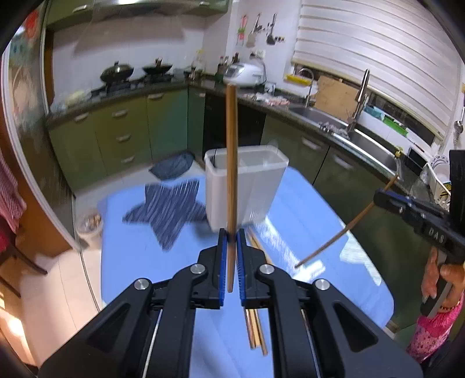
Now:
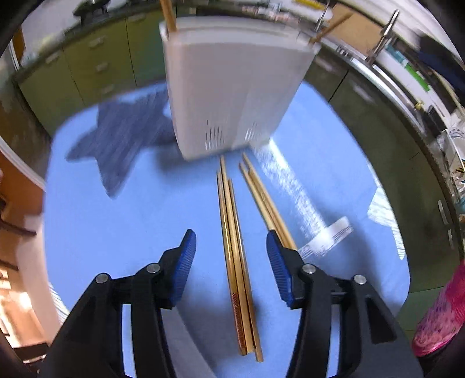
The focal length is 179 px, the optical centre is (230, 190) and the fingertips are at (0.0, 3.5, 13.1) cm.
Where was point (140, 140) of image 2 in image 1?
[182, 217]
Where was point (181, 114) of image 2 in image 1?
[216, 209]
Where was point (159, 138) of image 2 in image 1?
[194, 216]
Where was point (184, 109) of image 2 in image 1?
[218, 206]
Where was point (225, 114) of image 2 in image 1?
[238, 205]
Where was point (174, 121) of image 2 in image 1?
[210, 211]
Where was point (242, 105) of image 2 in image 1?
[247, 200]
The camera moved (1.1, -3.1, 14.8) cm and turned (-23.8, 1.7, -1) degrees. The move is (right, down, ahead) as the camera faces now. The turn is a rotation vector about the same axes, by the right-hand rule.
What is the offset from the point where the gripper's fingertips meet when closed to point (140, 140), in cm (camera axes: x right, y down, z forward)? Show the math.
Same point in image 1: (182, 217)
Lens distortion: too large to triangulate
Depth by eye ≈ 23.0 cm
Right of the camera ≈ -13.1 cm
Down from the camera ≈ -7.3 cm
From the fingertips = (right, down, depth) - fingertips = (-13.1, -7.3, 23.0) - (0.0, 3.5, 13.1) = (-13.1, -10.8, 9.9) cm
Is that point where the fingertips would close? no
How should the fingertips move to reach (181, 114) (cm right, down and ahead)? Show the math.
Same point in image 1: (216, 209)
Lens distortion: too large to triangulate
Depth by eye ≈ 15.1 cm
Right of the camera ≈ -4.6 cm
Down from the camera ≈ -7.1 cm
From the fingertips = (right, down, depth) - fingertips = (-4.6, -7.1, 15.1) - (0.0, 3.5, 13.1) = (-4.6, -10.6, 2.0) cm
Is that point where the fingertips would close? no
